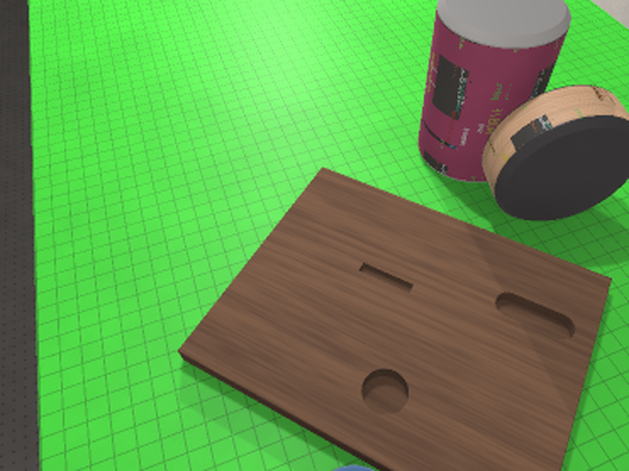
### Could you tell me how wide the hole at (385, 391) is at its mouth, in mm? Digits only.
23

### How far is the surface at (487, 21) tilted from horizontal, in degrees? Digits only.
0

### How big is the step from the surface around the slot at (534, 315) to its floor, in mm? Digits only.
8

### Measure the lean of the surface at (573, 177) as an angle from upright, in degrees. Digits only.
0

